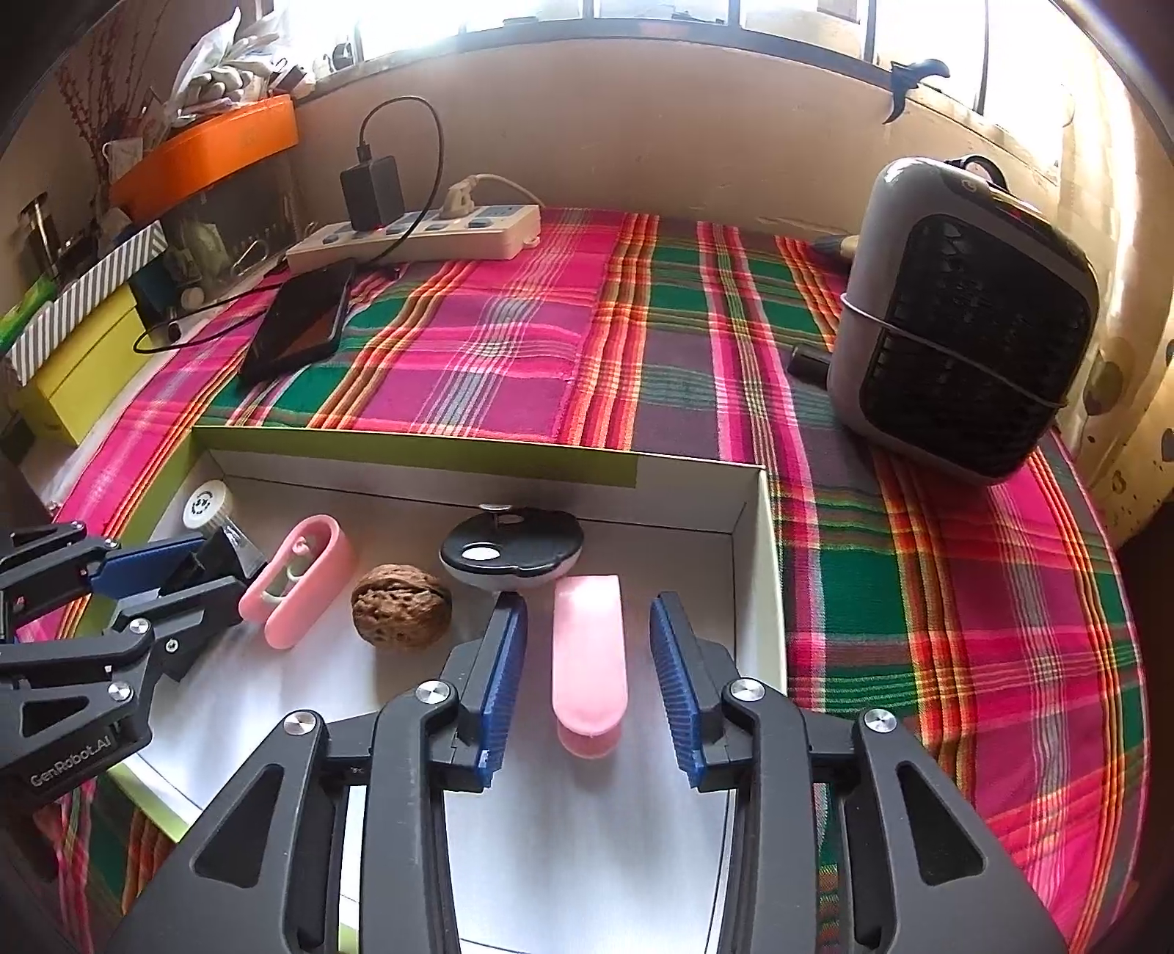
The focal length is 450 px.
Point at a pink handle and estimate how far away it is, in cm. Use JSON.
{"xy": [588, 657], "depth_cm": 10.4}
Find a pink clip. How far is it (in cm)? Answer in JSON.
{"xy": [304, 580], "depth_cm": 12.3}
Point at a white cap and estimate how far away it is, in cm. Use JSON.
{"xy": [206, 504], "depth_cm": 14.0}
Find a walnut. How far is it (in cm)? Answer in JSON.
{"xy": [401, 605], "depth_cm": 11.4}
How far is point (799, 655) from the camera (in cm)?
12.4
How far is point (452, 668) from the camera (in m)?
0.086
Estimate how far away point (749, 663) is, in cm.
11.0
